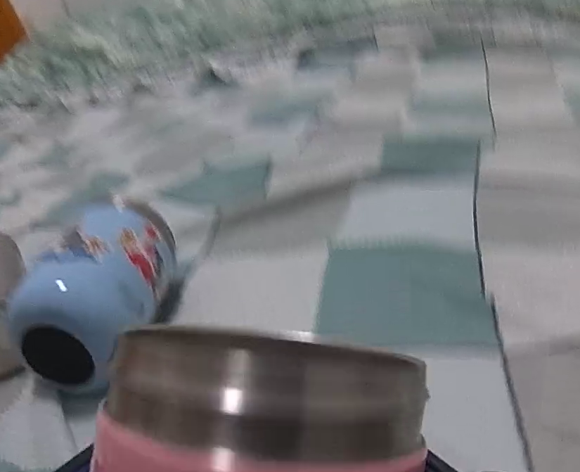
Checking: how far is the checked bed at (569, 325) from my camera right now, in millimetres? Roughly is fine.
approx. 259 mm
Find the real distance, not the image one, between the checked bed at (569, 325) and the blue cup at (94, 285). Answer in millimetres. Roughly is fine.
approx. 263 mm
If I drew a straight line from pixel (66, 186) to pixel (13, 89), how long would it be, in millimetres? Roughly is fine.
approx. 767 mm
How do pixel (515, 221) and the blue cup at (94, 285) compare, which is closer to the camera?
the blue cup at (94, 285)
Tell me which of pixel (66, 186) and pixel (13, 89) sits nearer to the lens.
pixel (66, 186)
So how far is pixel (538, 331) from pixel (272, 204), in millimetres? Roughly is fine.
approx. 247 mm
